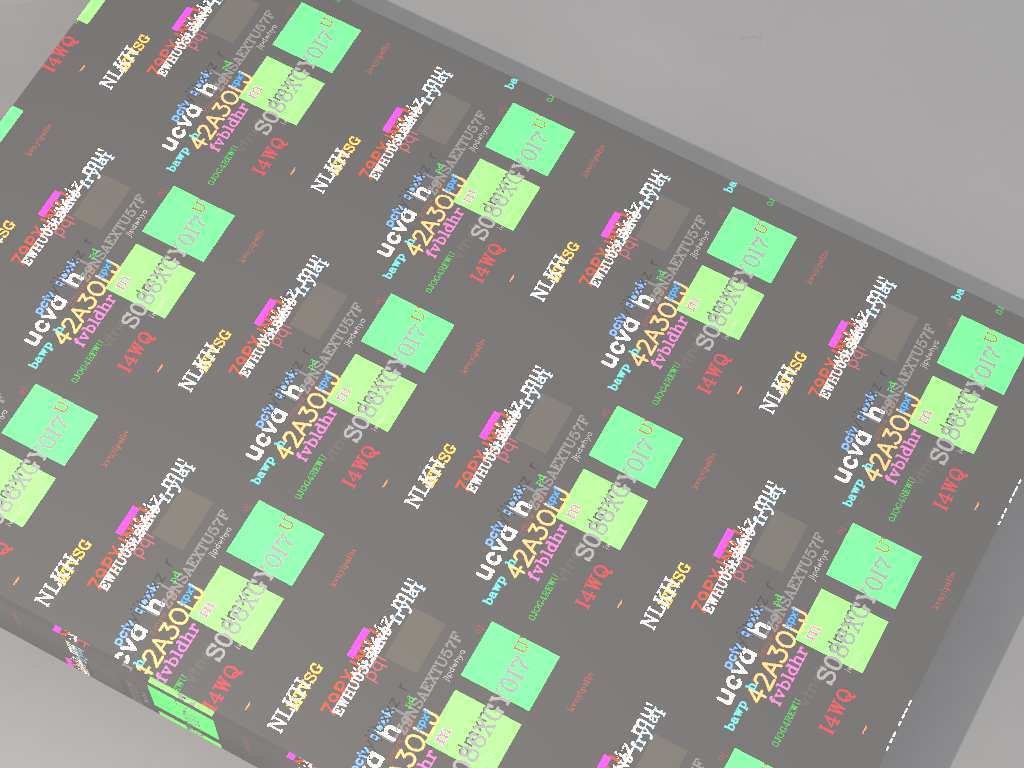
The camera is separated from the surface at <776, 138> by 61.0 cm.
The surface at <106, 395> is at a depth of 55.1 cm.
Looking through the camera, the surface at <248, 754> is about 53.4 cm away.
